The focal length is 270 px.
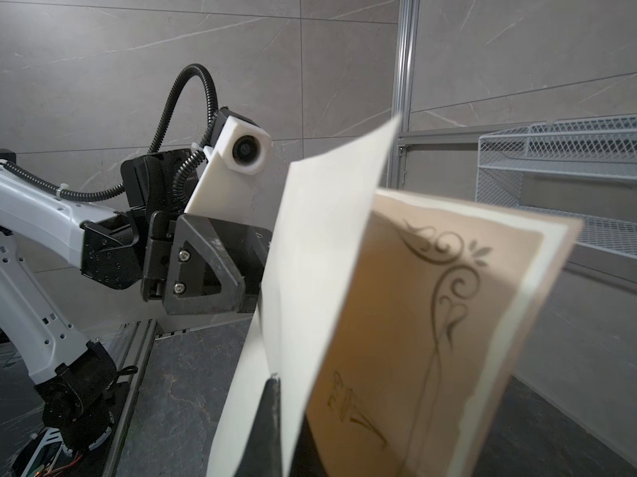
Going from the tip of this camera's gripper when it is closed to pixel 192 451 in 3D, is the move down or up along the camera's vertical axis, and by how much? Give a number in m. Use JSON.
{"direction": "down", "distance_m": 0.259}

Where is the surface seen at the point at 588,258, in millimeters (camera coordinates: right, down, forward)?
(413, 30, 480)

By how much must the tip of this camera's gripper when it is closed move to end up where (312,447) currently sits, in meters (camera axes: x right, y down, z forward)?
(0.012, -0.003, -0.028)

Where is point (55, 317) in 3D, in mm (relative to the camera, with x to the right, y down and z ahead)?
(-380, 108, 337)

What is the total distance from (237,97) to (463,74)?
51.2 cm

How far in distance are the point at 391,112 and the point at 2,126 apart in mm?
928

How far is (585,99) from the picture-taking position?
462mm

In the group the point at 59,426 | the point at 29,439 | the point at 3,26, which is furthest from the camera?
the point at 3,26

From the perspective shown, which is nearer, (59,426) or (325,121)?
(59,426)

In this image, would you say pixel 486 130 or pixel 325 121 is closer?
pixel 486 130

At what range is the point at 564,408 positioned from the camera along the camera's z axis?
518 mm

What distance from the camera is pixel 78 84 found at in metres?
0.50

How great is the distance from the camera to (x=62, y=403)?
321 millimetres

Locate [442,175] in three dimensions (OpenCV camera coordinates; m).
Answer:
(0.300, -0.146, 0.710)

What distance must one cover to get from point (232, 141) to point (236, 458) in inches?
6.92

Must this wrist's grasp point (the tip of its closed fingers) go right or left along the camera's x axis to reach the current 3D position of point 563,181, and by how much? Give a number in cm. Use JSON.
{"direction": "right", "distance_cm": 40.8}

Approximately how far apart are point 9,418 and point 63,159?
1.591ft

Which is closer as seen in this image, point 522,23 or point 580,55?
point 580,55

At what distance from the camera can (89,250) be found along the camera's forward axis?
0.24 metres

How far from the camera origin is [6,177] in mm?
256

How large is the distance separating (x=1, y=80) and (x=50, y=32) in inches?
5.32

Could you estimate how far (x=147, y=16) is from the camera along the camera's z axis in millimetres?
525

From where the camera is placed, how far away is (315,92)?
70.6 centimetres

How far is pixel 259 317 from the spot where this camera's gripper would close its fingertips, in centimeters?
6.5

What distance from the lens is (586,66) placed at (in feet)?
1.50

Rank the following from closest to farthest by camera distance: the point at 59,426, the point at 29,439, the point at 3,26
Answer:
the point at 59,426 → the point at 29,439 → the point at 3,26

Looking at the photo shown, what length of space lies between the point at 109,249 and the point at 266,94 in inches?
21.73
